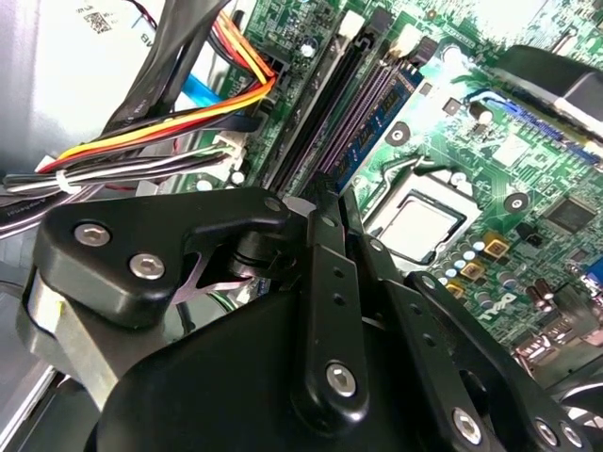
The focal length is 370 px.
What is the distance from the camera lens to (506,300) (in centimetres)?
23.0

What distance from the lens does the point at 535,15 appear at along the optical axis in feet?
0.472

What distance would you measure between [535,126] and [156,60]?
0.160 metres

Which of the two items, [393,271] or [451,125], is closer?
[393,271]

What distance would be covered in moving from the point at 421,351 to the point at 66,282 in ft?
0.241

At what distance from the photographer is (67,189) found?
13.2cm

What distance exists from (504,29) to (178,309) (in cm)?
24.2

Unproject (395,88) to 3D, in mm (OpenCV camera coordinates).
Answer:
(39, -56, 154)

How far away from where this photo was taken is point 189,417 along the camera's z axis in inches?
2.21

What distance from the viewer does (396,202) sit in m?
0.188

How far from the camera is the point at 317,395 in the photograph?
6.2 cm

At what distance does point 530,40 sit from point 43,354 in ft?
0.636

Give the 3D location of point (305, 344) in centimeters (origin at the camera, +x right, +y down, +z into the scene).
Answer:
(0.1, 2.3, 7.2)

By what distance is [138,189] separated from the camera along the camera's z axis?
20.2 cm

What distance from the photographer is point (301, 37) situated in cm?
15.2

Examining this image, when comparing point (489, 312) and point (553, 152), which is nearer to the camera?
point (553, 152)

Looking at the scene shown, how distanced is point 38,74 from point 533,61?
0.707 feet

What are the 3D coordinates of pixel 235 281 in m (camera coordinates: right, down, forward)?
(-0.021, 0.018, 0.118)

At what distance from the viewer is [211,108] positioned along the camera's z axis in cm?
12.7

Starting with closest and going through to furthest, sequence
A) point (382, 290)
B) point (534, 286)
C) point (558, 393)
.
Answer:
1. point (382, 290)
2. point (558, 393)
3. point (534, 286)

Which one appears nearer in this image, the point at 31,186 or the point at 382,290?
the point at 382,290

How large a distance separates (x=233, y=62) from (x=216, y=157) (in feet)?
0.137

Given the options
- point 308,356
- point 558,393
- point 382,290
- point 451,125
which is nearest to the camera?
point 308,356
